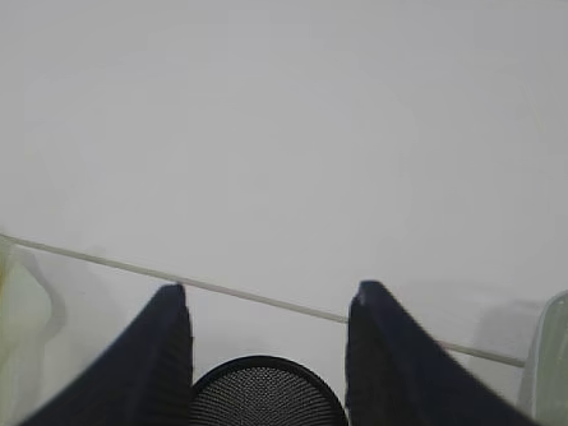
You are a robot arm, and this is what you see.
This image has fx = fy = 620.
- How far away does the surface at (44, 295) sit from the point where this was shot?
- Estimated at 422 mm.
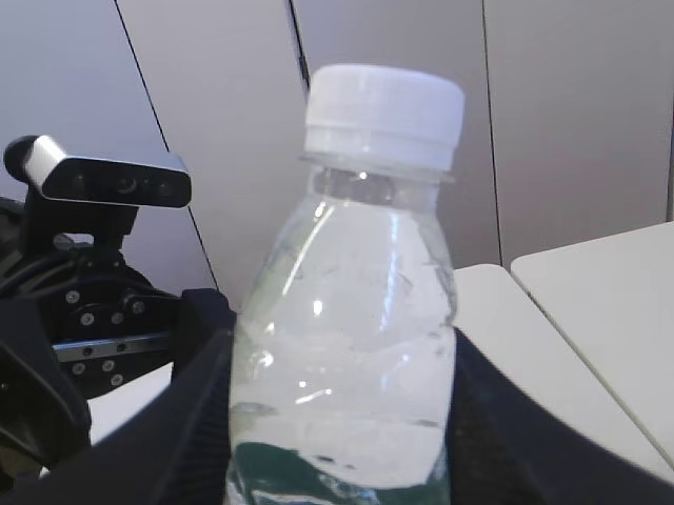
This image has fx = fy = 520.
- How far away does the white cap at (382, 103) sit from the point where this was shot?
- Estimated at 94 mm.
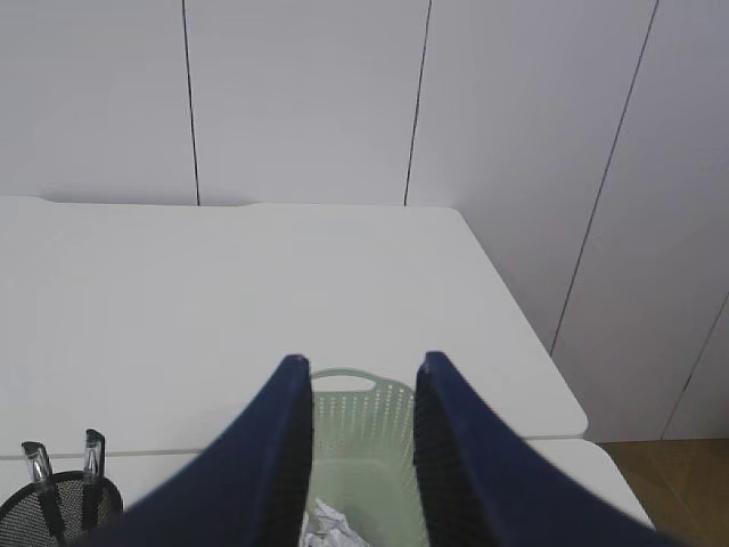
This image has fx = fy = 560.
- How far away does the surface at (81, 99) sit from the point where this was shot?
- Estimated at 955 mm.
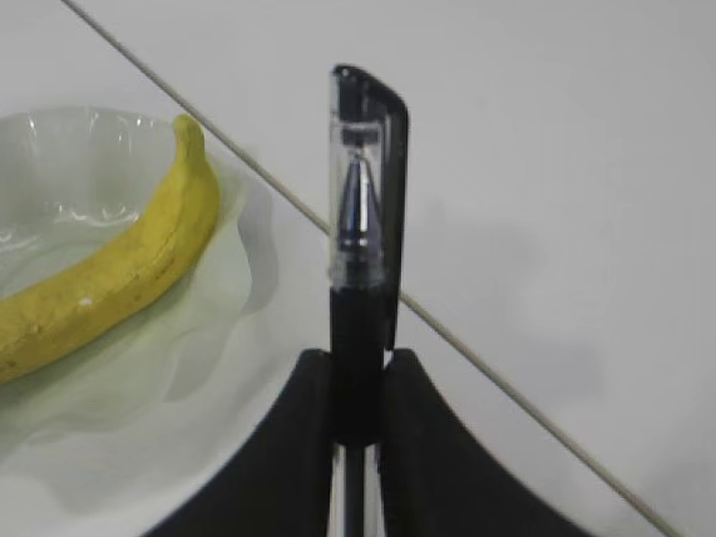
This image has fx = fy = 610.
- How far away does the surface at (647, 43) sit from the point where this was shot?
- Estimated at 521 mm.
